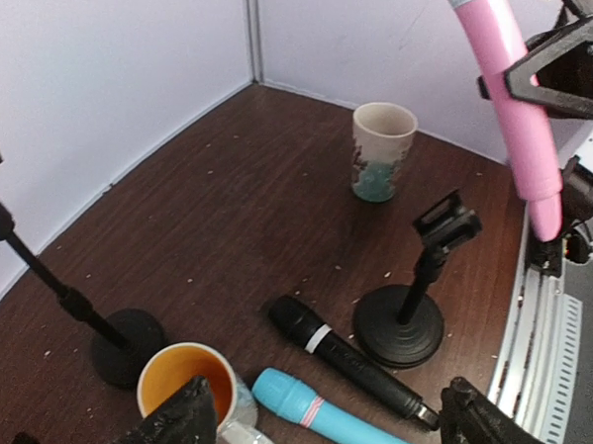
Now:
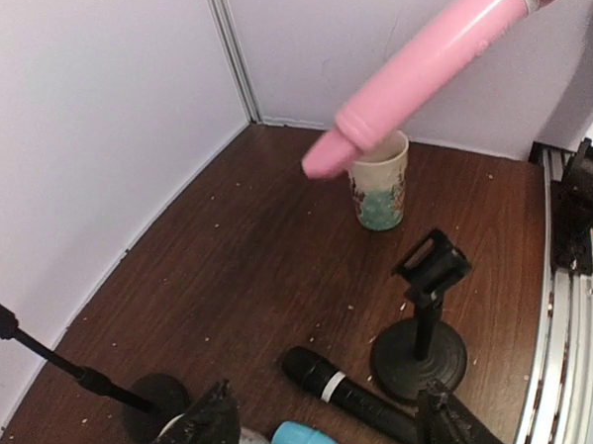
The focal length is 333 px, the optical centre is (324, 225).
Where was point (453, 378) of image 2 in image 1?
[430, 346]
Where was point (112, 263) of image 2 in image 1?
[94, 195]
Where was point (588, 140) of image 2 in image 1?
[577, 158]
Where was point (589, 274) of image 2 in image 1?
[558, 276]
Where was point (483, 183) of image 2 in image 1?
[472, 178]
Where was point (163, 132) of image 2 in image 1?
[170, 72]
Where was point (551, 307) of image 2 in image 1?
[522, 298]
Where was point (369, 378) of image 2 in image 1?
[351, 336]
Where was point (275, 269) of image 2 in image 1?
[266, 221]
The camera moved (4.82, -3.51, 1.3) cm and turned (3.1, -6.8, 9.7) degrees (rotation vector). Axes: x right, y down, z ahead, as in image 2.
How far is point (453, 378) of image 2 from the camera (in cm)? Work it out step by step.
Match in image 1: (430, 346)
Lens distortion: too large to triangulate
Depth by eye ≈ 32.9 cm
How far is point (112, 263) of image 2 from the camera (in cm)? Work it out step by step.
Match in image 1: (94, 195)
Lens distortion: too large to triangulate
Depth by eye ≈ 57.9 cm
